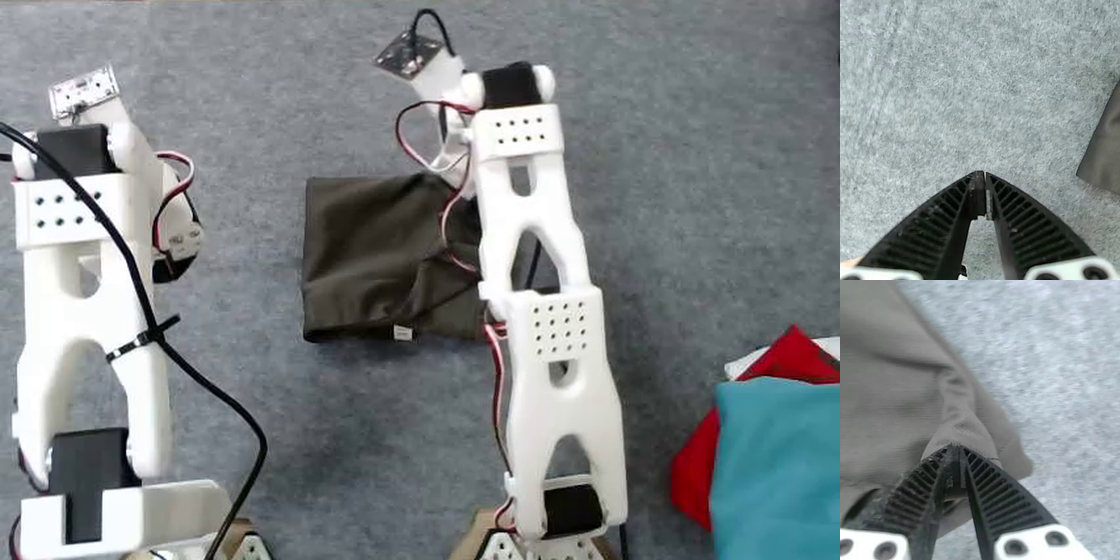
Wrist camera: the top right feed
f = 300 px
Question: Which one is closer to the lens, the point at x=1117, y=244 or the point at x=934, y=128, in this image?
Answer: The point at x=934, y=128.

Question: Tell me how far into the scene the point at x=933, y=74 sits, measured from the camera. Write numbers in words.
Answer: Twenty-two centimetres.

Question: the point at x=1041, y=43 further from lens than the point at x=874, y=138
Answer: No.

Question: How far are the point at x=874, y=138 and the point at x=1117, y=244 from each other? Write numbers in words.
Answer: Twenty-three centimetres.

